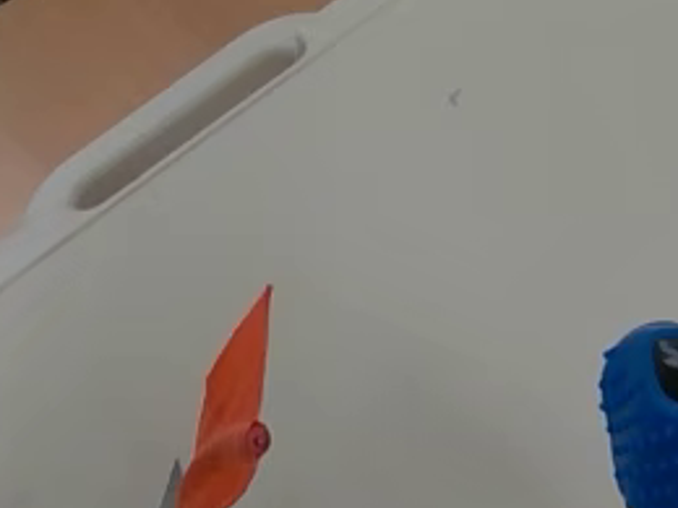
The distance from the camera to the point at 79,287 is 334mm.
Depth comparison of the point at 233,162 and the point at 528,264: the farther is the point at 233,162.
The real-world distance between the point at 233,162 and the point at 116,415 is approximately 97mm.
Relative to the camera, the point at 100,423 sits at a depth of 303mm.
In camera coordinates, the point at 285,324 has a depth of 308mm.
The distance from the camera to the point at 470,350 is 287mm.
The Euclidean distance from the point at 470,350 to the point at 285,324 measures 57mm.
